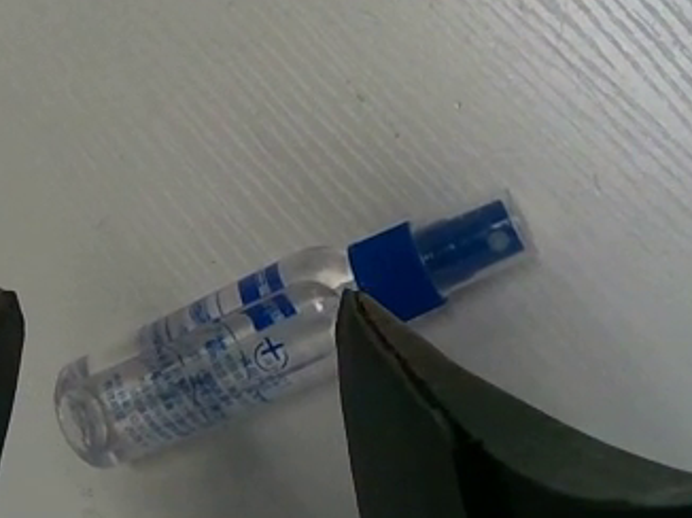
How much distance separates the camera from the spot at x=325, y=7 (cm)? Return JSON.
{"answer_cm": 21.9}
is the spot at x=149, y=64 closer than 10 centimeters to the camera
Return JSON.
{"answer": false}
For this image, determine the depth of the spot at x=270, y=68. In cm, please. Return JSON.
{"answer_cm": 22.4}
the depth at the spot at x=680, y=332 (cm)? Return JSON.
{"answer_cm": 21.2}
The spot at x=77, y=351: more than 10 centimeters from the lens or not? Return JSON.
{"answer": true}
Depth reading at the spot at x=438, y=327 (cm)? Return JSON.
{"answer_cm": 22.3}
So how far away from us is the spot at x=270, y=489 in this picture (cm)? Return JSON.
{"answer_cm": 23.9}
